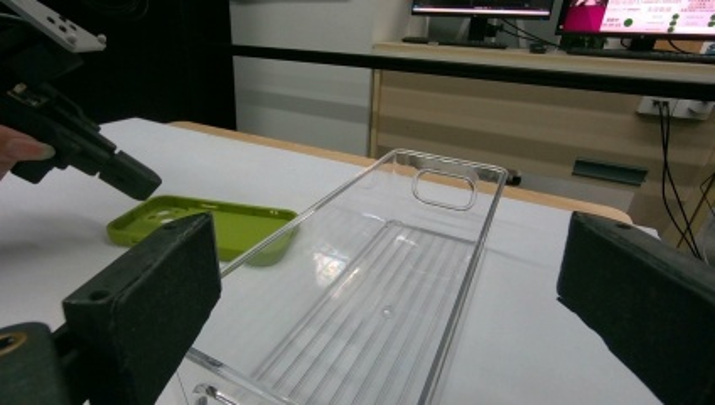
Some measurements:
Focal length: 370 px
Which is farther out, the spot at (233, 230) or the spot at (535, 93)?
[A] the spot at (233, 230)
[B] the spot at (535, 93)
[B] the spot at (535, 93)
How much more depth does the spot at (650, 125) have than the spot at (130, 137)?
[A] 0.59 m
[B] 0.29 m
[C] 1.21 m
[A] 0.59 m
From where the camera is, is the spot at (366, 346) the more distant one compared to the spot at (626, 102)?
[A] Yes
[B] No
[B] No
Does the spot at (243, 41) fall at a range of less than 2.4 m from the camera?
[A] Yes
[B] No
[A] Yes
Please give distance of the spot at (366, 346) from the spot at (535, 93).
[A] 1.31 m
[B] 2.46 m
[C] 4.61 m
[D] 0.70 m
[A] 1.31 m
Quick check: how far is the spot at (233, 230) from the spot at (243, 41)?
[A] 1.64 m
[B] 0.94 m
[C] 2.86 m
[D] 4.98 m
[A] 1.64 m
